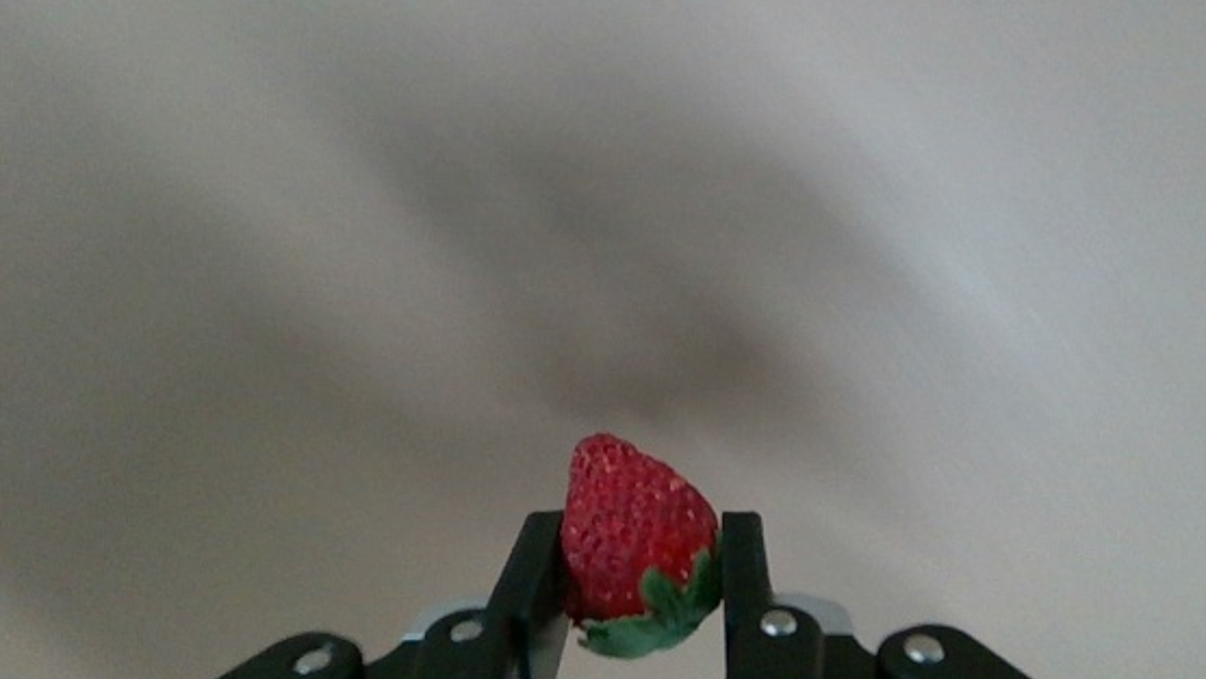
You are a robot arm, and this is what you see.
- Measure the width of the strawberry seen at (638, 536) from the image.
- approximately 2.7 centimeters
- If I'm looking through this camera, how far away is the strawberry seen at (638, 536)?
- approximately 14.1 centimeters
